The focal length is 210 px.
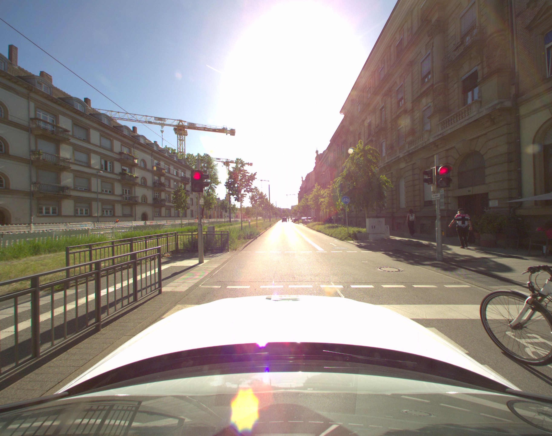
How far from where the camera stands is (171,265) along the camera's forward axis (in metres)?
6.76

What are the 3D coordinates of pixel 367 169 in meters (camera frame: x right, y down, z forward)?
(6.30, -3.39, 14.90)

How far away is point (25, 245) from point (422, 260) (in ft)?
57.8

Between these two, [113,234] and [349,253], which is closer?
[349,253]

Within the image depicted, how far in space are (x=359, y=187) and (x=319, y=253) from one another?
8.25 metres

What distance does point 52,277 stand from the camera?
5742 millimetres

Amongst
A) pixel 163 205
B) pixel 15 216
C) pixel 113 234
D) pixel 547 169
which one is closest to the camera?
pixel 547 169

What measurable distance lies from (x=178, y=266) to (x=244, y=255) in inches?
100

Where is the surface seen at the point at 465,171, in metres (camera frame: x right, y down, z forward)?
(10.93, -2.66, 12.15)

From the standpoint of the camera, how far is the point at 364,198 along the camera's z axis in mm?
14581

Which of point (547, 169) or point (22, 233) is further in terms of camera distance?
point (22, 233)

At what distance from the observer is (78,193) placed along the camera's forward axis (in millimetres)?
25302

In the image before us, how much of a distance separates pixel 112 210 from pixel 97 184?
4.18 meters

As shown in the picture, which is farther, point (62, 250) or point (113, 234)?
point (113, 234)

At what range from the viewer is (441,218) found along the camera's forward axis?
13689 millimetres

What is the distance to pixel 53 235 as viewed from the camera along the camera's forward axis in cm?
1258

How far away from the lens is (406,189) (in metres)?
17.4

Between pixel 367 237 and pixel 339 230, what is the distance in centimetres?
324

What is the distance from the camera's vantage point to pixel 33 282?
17.9 ft

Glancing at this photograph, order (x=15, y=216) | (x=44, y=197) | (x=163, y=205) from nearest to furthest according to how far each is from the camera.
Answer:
(x=15, y=216), (x=44, y=197), (x=163, y=205)

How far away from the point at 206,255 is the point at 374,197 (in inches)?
462

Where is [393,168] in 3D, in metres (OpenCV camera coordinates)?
(10.65, -4.47, 19.36)

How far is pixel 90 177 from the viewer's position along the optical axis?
88.5 ft
